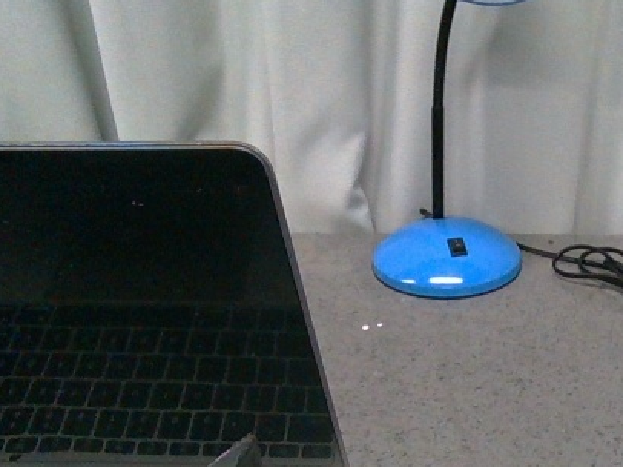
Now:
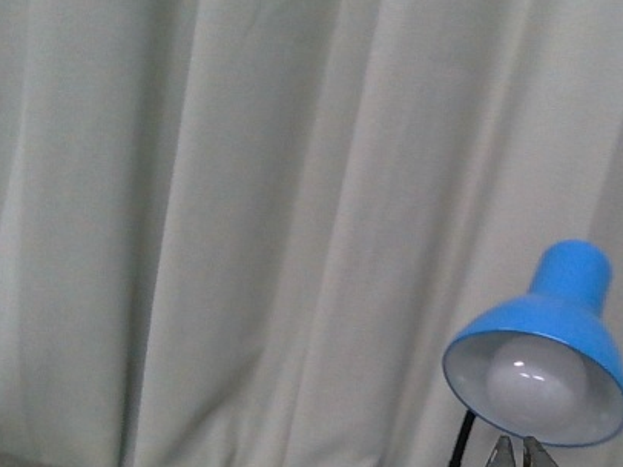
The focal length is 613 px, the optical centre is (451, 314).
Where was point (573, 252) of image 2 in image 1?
out of view
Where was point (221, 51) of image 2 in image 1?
out of view
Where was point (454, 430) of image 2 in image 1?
[432, 85]
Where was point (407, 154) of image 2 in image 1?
out of view
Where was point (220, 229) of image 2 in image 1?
out of view
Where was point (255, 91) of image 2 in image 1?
out of view
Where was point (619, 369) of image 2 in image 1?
out of view
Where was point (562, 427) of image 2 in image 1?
out of view
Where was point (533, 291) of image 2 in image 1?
out of view
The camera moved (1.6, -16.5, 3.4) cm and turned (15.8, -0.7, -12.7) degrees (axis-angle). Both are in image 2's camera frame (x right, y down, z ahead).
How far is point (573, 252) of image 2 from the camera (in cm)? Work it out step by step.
Match in image 1: out of view, so can't triangulate
Estimated depth ≈ 44.6 cm
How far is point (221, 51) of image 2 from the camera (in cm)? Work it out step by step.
Match in image 1: out of view, so can't triangulate
Estimated depth ≈ 51.4 cm
